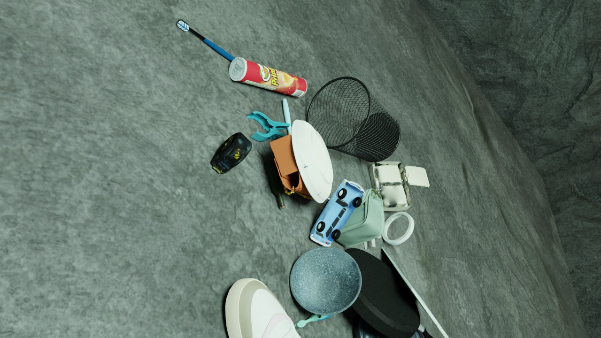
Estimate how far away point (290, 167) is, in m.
0.885
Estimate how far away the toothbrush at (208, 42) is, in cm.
93.2
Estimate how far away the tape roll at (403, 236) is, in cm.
113.3
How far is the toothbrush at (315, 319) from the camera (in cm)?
83.4
